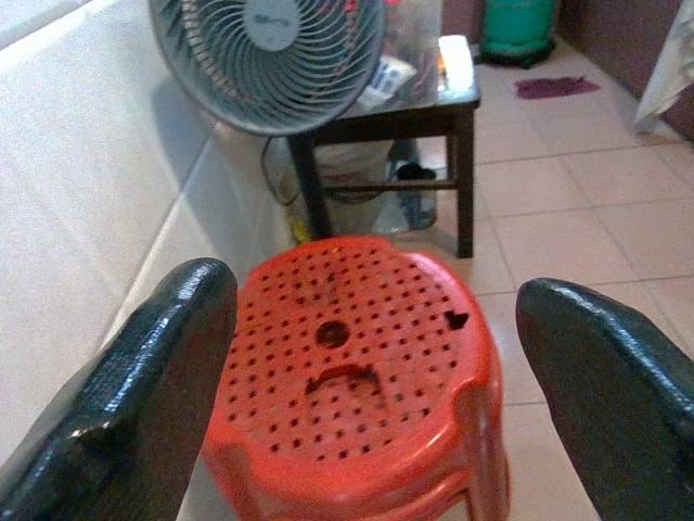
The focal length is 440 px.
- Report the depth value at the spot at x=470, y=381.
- 379 mm.
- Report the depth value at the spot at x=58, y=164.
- 383 mm.
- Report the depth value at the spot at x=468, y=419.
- 385 mm.
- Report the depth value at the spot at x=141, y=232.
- 494 mm.
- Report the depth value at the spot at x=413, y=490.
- 352 mm.
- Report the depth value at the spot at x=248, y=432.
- 371 mm.
